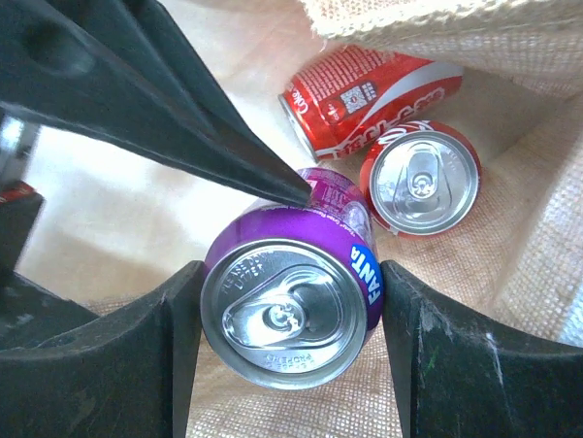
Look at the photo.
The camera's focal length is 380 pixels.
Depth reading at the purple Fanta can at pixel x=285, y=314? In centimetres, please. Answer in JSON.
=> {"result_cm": 11.7}
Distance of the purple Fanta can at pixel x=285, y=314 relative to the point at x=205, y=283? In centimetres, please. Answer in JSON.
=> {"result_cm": 2.7}
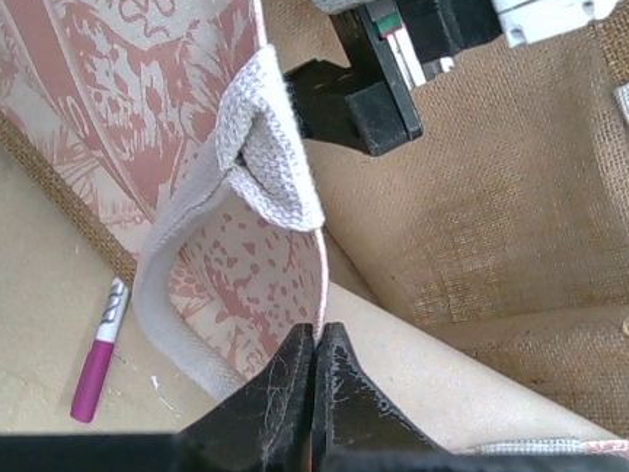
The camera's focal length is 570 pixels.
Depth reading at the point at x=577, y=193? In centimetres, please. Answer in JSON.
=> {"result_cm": 27.5}
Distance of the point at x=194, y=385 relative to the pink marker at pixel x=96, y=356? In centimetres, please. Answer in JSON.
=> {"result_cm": 6.2}
